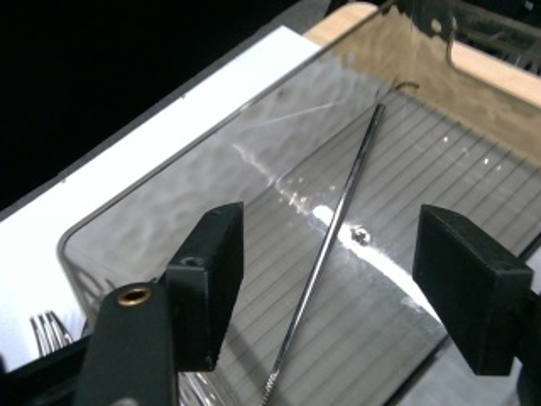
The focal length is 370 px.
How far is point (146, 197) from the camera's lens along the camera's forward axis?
7.97 inches

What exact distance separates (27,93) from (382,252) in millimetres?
1153

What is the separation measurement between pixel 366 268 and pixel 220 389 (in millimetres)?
107

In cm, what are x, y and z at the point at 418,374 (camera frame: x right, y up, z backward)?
(7.6, -8.8, -18.3)

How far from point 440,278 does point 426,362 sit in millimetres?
121

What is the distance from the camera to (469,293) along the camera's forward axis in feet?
0.251

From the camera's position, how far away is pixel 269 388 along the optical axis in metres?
0.197

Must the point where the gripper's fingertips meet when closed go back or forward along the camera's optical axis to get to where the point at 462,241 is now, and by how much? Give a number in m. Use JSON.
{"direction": "back", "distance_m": 0.031}

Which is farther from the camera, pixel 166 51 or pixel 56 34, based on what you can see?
pixel 166 51

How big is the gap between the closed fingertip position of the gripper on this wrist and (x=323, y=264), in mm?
118

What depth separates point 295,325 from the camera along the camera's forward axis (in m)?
0.210

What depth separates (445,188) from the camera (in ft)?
0.757

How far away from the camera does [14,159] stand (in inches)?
44.47

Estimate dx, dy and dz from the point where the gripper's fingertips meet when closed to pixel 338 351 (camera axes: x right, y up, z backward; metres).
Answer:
(0.022, -0.072, -0.086)

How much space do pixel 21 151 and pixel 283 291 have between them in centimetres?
118.7

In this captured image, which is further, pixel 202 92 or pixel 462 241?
pixel 202 92

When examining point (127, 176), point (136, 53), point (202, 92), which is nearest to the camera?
point (127, 176)

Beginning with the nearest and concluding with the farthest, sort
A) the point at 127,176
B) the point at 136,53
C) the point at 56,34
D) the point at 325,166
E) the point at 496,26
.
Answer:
the point at 496,26
the point at 325,166
the point at 127,176
the point at 56,34
the point at 136,53

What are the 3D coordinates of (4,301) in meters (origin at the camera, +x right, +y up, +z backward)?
(-0.187, -0.070, -0.269)

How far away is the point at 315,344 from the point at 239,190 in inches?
4.26

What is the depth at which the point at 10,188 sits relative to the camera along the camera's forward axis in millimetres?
1174

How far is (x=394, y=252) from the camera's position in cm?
21.8

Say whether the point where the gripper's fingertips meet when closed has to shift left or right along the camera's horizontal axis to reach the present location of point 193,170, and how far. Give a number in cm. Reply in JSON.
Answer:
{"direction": "left", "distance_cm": 5.9}

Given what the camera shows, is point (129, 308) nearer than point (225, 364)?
Yes

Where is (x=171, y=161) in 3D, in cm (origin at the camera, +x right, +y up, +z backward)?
(-5.2, 2.2, -19.9)

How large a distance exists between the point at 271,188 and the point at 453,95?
0.486 feet

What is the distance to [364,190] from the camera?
0.803 feet
